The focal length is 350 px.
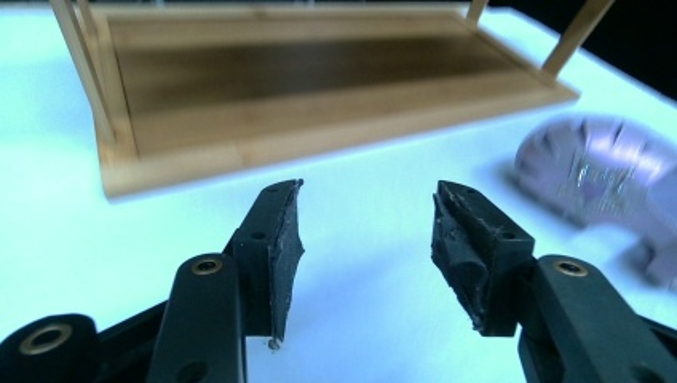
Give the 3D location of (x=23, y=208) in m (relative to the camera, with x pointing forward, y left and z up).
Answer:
(0.180, 0.165, -0.009)

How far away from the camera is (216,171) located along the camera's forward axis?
0.217 metres

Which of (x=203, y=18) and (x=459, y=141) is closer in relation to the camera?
(x=459, y=141)

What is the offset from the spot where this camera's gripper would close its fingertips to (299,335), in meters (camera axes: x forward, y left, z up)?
(0.052, 0.028, -0.062)

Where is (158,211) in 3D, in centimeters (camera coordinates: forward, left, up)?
(19.5, 10.1, -1.1)

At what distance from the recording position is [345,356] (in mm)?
164

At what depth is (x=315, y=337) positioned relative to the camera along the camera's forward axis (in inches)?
6.56

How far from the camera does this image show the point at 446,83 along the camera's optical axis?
0.352m

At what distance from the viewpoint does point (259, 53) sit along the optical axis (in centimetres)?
31.8

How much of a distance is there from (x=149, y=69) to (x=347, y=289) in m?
0.229

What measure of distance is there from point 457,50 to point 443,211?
14.89 inches

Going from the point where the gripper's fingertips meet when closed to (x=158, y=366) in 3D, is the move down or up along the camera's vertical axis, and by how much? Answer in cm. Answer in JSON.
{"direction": "down", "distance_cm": 1.7}

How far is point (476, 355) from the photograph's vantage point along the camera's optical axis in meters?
0.177

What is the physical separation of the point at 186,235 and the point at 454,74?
31.4 cm

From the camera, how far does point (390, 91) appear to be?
0.320 metres

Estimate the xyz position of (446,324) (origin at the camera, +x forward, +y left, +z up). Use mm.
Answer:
(185, -58, -71)

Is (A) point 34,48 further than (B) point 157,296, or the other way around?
(A) point 34,48

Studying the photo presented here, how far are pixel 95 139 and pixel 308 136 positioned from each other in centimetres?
13.8

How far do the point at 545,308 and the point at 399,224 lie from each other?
160mm

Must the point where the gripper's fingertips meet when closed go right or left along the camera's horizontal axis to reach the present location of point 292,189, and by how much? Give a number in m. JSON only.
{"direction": "left", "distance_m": 0.023}

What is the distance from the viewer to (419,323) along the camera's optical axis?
18.2 centimetres

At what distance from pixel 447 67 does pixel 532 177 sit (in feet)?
0.591

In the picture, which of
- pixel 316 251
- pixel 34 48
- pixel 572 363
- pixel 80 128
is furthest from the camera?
pixel 34 48

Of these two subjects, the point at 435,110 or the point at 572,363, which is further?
the point at 435,110

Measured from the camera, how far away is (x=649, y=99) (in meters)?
0.447

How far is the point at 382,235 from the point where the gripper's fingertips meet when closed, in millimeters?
106

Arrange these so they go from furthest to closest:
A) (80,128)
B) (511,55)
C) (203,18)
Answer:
1. (511,55)
2. (203,18)
3. (80,128)
